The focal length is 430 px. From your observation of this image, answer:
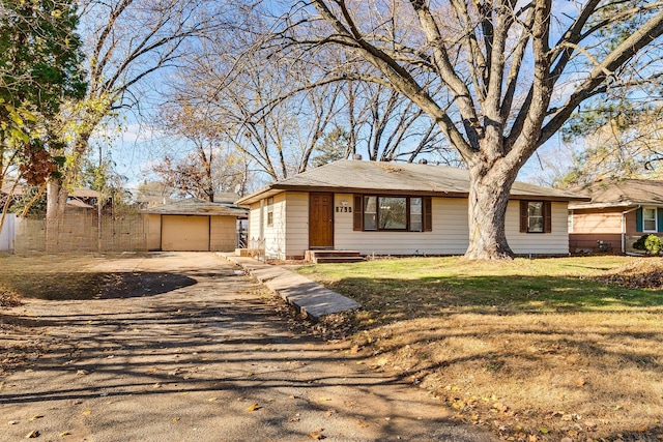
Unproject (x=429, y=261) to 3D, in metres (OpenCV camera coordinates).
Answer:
(2.99, 1.23, 13.12)

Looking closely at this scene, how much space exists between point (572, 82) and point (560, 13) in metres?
1.45

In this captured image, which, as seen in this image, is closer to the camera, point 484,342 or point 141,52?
point 484,342

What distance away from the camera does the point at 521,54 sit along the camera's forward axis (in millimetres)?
11328

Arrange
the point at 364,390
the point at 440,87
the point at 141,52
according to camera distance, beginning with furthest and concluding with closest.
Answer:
the point at 440,87 > the point at 141,52 > the point at 364,390

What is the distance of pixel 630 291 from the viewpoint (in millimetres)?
7070

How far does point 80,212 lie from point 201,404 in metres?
22.3

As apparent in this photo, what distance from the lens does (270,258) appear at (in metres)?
16.1

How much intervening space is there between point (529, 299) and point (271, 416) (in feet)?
15.5

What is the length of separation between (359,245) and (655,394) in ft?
41.1

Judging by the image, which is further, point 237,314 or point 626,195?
point 626,195

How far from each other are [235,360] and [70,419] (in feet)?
5.46

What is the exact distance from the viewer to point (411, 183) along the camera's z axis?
16281 mm

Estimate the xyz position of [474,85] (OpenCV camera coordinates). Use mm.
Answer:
(4162, -3937, 12469)

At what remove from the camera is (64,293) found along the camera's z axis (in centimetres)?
862

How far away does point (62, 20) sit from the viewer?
6918 millimetres

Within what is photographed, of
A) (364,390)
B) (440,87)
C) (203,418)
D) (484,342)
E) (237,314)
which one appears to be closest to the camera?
(203,418)

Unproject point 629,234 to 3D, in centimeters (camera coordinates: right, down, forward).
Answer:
(1371, 62, 1978)

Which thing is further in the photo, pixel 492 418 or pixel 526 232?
pixel 526 232

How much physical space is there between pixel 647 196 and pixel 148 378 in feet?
77.7

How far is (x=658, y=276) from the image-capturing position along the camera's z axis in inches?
321

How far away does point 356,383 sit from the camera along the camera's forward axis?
392 centimetres

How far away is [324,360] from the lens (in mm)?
4574
